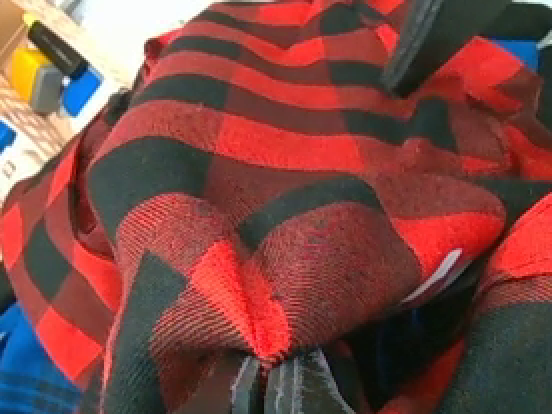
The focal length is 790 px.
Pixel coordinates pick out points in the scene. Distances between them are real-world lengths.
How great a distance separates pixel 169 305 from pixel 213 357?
0.54 inches

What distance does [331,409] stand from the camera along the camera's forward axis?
0.334 feet

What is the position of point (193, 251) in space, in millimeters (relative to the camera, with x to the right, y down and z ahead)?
(-16, 8, 150)

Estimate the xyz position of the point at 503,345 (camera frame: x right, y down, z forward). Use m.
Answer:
(0.046, 0.028, 0.156)

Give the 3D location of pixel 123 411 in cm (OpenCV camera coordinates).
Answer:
(-2.7, 3.7, 14.0)

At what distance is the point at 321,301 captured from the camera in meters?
0.135

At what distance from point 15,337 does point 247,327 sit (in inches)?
14.26

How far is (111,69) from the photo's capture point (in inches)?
26.74

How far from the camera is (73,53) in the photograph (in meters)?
0.697

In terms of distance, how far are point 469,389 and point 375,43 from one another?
17.6 cm

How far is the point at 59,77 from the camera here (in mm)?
715

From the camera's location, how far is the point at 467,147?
235 millimetres

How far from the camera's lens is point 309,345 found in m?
0.131

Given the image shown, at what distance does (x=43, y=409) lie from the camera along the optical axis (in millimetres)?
460

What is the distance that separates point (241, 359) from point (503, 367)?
0.190 feet

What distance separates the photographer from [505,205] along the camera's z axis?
0.612 feet

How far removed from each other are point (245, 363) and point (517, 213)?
0.090 m

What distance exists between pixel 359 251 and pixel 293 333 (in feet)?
0.080
